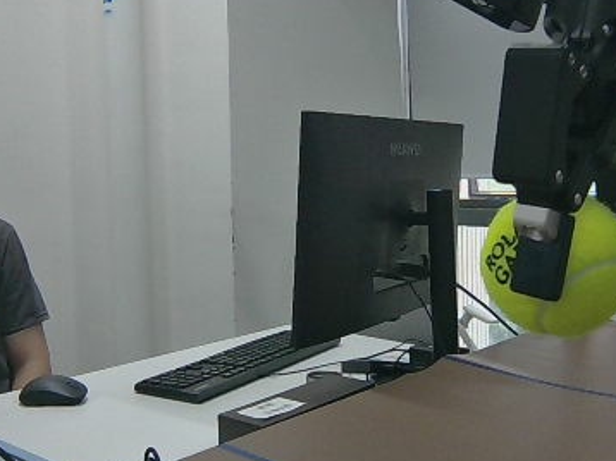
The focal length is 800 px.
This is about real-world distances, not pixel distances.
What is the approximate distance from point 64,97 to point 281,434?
2.11m

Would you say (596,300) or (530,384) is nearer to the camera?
(596,300)

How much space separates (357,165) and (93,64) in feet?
5.74

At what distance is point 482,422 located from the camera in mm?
848

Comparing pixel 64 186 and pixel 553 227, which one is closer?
pixel 553 227

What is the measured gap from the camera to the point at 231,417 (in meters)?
1.00

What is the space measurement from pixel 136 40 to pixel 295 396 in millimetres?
1766

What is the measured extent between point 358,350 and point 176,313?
117.3cm

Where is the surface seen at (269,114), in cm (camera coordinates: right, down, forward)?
(-12.3, -37.0, 253.3)

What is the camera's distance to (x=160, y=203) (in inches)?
102.94

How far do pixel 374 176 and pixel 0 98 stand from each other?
5.789 ft

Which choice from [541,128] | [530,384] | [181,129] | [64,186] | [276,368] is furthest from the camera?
[64,186]

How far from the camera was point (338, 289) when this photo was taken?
111.9 cm

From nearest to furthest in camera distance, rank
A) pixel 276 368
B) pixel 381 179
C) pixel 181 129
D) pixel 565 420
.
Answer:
pixel 565 420 < pixel 381 179 < pixel 276 368 < pixel 181 129

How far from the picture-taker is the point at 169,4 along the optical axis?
2.52 m

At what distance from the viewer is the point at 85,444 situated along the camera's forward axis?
1102mm

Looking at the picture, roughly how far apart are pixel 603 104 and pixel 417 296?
3.313 feet

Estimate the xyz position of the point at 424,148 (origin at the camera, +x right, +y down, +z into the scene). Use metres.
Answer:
(0.191, -0.135, 1.305)

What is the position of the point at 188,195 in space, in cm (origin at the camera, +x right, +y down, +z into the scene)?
(-37.7, -11.2, 253.6)

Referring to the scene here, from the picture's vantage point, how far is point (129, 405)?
1.27 metres

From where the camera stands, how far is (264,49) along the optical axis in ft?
8.20

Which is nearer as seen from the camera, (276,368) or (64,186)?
(276,368)

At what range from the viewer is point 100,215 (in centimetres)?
266.5
